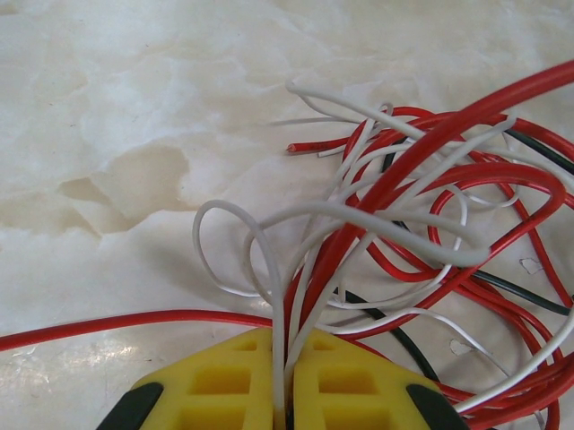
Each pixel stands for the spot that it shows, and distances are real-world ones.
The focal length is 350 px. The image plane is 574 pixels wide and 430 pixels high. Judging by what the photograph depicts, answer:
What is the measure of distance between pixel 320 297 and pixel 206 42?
0.113 meters

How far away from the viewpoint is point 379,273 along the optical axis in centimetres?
12.9

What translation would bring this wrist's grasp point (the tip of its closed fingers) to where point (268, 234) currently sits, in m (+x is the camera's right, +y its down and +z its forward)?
(-0.005, -0.029, 0.029)

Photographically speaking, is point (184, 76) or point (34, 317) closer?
point (34, 317)

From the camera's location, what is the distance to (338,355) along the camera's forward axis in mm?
73

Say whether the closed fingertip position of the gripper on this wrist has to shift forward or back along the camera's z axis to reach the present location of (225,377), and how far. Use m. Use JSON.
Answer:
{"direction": "back", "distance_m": 0.022}

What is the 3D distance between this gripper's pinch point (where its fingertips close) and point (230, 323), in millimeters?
24

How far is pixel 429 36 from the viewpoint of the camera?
0.168 m

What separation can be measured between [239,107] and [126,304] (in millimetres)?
79

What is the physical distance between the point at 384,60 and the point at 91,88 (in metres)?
0.120

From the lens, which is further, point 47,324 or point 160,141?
point 160,141

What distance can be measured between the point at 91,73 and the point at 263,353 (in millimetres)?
110

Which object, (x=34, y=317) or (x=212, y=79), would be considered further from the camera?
(x=212, y=79)

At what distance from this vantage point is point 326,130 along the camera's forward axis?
139 mm

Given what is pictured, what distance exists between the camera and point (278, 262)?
120 mm

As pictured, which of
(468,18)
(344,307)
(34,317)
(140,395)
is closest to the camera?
(140,395)

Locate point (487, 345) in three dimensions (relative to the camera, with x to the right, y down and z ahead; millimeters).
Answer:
(78, 48, 133)

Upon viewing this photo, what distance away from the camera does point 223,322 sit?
0.111 m

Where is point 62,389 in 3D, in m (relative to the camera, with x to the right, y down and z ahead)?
(-0.060, 0.047, 0.096)

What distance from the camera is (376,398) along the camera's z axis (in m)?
0.060

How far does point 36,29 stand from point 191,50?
0.170 feet

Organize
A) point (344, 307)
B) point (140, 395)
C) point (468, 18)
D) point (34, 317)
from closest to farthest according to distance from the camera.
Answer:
point (140, 395), point (34, 317), point (344, 307), point (468, 18)

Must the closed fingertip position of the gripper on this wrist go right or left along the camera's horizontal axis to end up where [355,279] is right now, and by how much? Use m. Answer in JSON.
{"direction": "right", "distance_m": 0.026}

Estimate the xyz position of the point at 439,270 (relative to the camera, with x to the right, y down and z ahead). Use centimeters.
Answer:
(5.9, 2.0, 13.0)

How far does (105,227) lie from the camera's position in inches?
4.32

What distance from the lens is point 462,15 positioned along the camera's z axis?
7.01 inches
